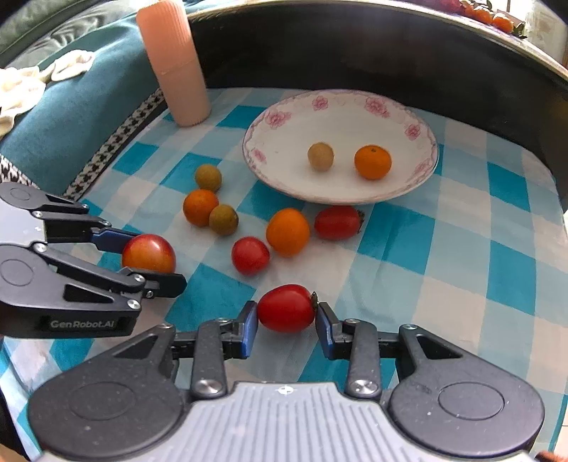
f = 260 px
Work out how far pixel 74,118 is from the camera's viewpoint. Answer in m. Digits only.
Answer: 0.226
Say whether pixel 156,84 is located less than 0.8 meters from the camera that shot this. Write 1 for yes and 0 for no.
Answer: 1
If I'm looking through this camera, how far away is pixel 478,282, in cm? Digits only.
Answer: 16.6
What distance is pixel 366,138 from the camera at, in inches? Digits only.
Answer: 10.0
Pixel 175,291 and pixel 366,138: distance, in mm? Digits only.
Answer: 234
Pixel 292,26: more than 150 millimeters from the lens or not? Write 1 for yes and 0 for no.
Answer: 1
